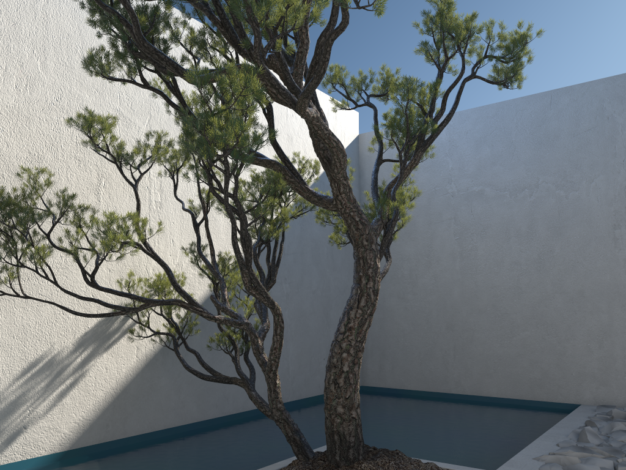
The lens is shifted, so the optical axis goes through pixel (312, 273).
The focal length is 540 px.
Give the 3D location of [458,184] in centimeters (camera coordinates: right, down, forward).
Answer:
(143, -88, 529)

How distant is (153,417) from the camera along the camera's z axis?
11.9ft

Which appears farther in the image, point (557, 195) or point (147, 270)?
point (557, 195)

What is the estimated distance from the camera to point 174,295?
3566 mm

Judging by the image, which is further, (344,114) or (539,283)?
(344,114)

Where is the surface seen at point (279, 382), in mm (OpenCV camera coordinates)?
(-172, 548, 2733)

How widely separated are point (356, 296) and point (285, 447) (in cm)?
137

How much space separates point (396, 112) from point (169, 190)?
1.76 meters

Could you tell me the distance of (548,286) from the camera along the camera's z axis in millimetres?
4760

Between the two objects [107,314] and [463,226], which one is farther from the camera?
[463,226]

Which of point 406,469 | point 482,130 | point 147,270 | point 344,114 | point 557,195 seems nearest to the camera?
point 406,469

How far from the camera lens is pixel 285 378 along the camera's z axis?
4766 millimetres

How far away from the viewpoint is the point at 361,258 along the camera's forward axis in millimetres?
2530

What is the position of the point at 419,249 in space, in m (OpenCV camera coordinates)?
(1.08, -0.25, 5.50)

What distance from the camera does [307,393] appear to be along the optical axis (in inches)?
197

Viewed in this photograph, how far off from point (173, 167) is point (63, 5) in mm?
1133

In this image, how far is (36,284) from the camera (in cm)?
303

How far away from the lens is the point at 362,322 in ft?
8.00

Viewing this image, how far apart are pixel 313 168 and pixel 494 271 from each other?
227 centimetres

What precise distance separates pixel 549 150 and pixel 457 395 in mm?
2405

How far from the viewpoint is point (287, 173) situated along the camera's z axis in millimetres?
2660

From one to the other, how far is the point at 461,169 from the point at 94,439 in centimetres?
398

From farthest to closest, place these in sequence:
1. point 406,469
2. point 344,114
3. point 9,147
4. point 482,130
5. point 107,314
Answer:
point 344,114 → point 482,130 → point 9,147 → point 107,314 → point 406,469
